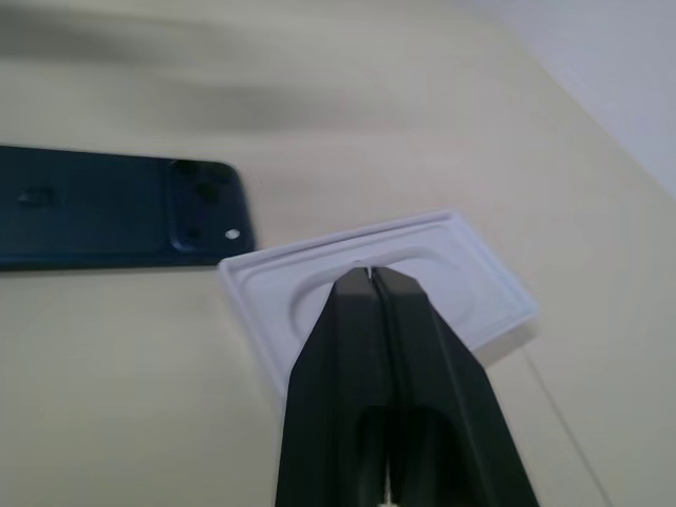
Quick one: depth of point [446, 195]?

31.1 centimetres.

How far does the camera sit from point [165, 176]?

23.3 centimetres.

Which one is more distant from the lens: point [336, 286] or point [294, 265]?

Point [294, 265].

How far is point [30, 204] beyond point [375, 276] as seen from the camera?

11.1 centimetres.

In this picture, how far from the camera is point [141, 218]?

21.2 centimetres.

